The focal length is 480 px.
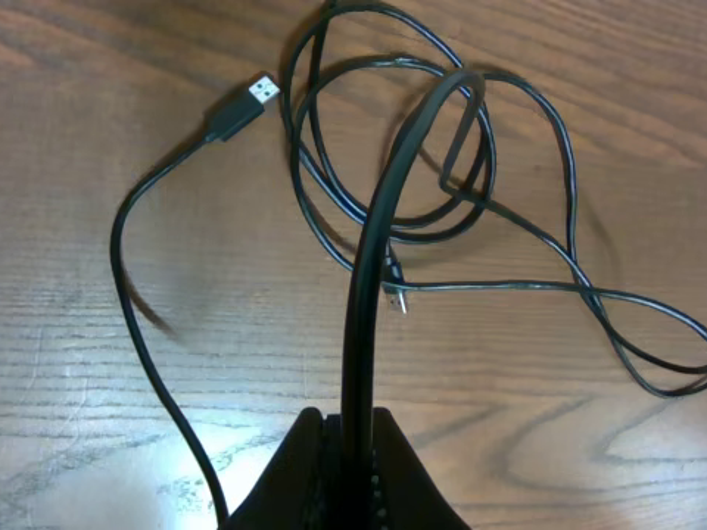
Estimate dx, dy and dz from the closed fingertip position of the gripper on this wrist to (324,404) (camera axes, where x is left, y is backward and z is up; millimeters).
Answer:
(15, -189, -49)

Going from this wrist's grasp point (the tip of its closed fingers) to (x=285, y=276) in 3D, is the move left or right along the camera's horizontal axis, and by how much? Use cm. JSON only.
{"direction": "left", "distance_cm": 3.6}

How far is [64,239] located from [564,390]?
33.6 cm

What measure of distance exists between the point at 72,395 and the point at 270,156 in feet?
0.516

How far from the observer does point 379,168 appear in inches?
10.97

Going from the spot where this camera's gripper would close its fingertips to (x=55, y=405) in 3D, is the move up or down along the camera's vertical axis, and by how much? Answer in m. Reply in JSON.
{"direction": "down", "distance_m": 0.036}

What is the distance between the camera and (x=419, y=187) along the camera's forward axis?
0.289 meters

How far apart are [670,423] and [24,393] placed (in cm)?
46.2

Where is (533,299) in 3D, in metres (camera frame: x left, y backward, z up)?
(-0.124, -0.331, -0.024)

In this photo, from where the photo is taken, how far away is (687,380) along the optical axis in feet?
1.305

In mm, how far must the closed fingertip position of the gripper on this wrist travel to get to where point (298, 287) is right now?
178

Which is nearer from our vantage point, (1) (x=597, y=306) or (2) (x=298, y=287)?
(2) (x=298, y=287)

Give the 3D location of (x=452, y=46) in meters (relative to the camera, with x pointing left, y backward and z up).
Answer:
(-0.059, -0.286, 0.131)

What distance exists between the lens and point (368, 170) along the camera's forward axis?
0.907 ft

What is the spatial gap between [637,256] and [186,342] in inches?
12.77

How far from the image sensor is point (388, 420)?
0.278 ft

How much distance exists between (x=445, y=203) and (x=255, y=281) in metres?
0.125

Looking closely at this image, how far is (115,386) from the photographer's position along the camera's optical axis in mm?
242

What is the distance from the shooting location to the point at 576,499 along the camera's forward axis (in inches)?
14.59

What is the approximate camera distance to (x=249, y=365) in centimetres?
26.6

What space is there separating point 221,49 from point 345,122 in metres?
0.074

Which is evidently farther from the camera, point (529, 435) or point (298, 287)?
point (529, 435)

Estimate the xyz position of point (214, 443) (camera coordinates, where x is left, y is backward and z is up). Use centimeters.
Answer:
(7.8, -26.4, -10.0)

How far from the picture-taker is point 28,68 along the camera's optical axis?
212 mm

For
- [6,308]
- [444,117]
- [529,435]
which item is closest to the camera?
[6,308]

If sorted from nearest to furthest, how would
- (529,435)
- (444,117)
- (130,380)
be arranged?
(130,380), (444,117), (529,435)
